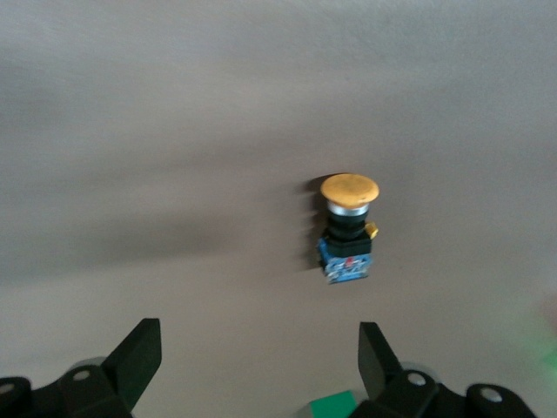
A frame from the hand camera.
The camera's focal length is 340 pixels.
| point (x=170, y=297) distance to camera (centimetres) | 27.1 |
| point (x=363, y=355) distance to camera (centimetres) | 14.2 |
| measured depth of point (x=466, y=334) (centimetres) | 37.5 |
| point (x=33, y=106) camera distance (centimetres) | 19.0 |
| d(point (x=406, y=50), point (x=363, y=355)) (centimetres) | 18.6 |
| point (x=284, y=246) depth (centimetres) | 27.0 |
